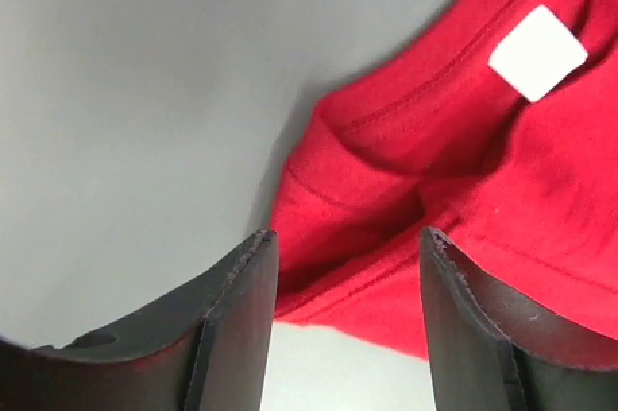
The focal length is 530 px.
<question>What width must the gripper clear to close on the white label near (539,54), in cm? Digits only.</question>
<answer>2.7</answer>
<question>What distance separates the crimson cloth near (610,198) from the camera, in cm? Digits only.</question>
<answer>22.4</answer>
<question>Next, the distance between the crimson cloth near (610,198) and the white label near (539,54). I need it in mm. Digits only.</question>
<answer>78</answer>
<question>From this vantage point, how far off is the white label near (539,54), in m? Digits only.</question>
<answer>0.189</answer>
